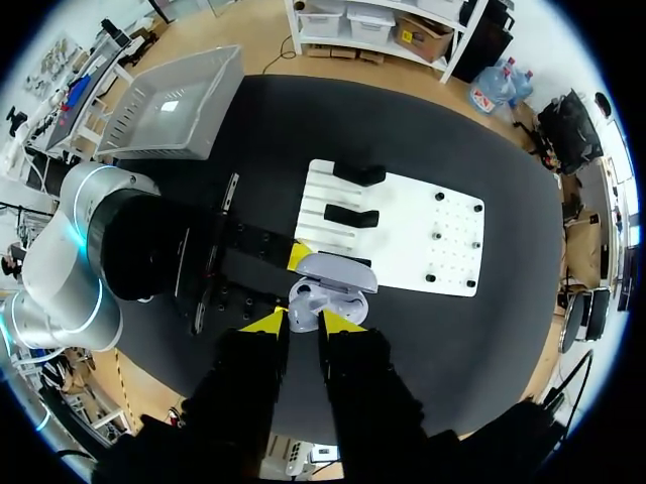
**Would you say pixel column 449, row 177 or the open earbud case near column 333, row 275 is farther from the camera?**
pixel column 449, row 177

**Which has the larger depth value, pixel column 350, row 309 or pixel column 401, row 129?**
pixel column 401, row 129

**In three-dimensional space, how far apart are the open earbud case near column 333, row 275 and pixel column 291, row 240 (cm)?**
3.7 cm

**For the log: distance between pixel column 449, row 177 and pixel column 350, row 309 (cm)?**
29.2 cm

